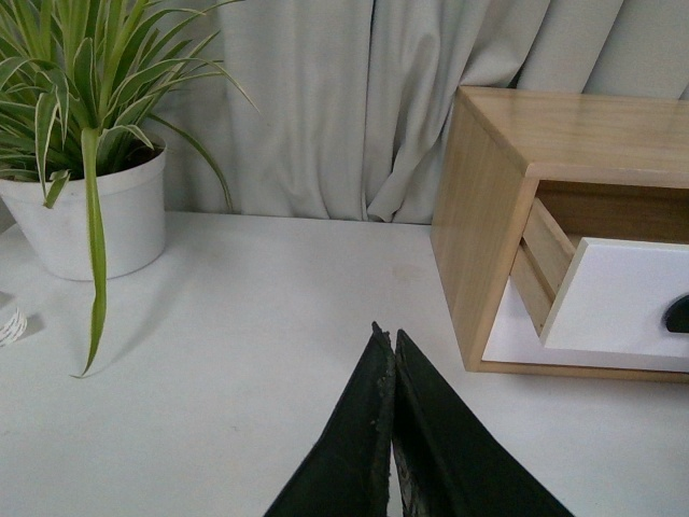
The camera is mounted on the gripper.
nearest to cam (the spot at 166,477|the spot at 661,64)	the spot at 166,477
closer: the spot at 395,387 or the spot at 510,404	the spot at 395,387
estimated 3D distance, the spot at 510,404 to the spot at 542,419	1.1 in
the spot at 166,477 ↔ the spot at 494,406 distance	10.6 in
the spot at 197,114 range from camera	22.1 in
the spot at 494,406 camera distance	14.7 in
the spot at 197,114 to the spot at 661,64 dist	22.1 in
depth at the spot at 542,419	14.4 in
